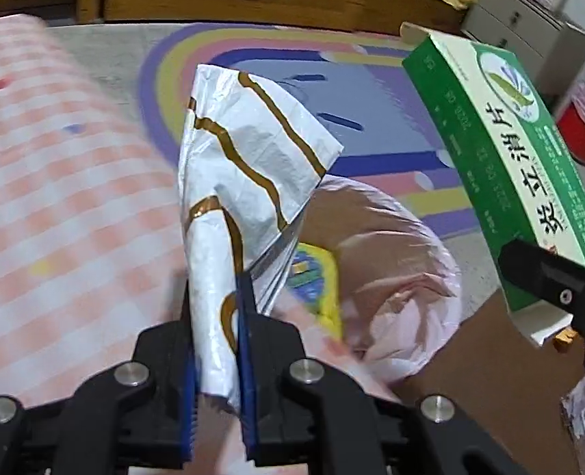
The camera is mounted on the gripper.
measured depth of point (x=68, y=215) (inches): 8.3
point (x=183, y=363) depth (inches): 3.1
point (x=261, y=333) vs point (x=52, y=79) closest: point (x=261, y=333)
camera range to point (x=251, y=190) (inches): 5.0
distance camera to point (x=328, y=453) (inches): 2.3
